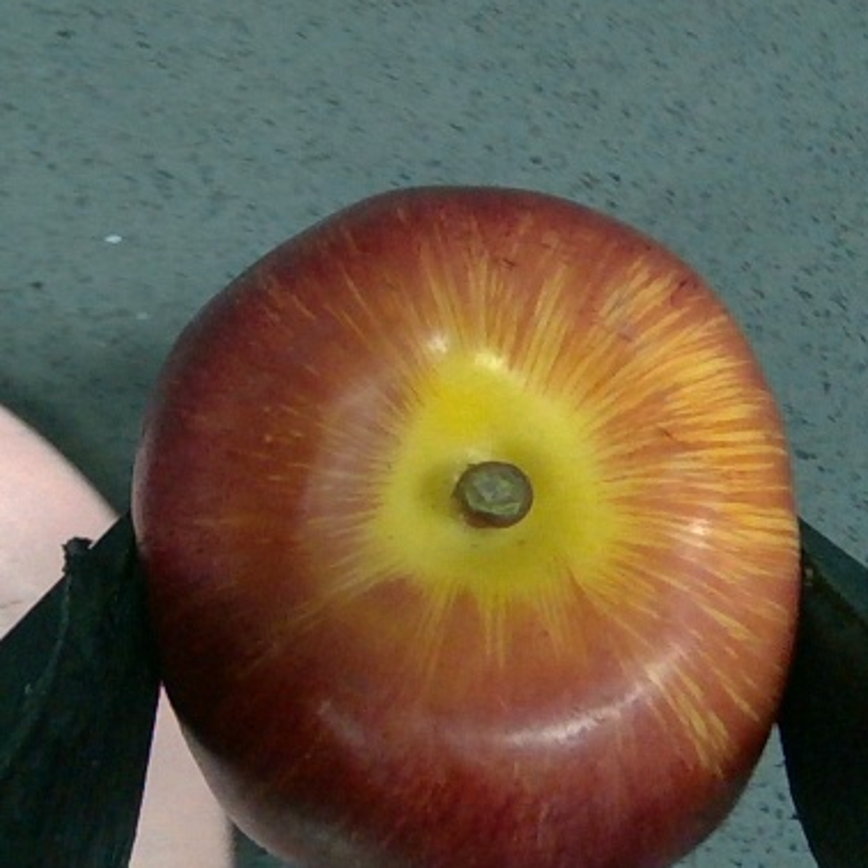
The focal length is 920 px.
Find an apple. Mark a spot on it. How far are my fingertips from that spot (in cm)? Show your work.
Where the fingertips would meet: at (459, 542), depth: about 10.2 cm
Apple: at (467, 510), depth: about 8.0 cm
Ahead = object depth - fingertip depth = 8.0 - 10.2 = -2.2 cm
Right of the fingertips: about -0.2 cm
Down from the fingertips: about -0.7 cm
Total distance = sqrt(ahead^2 + right^2 + down^2) = sqrt((-2.2)^2 + (-0.2)^2 + (-0.7)^2) = 2.3 cm
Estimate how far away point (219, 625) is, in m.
0.08
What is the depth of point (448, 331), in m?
0.08
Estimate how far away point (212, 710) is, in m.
0.08
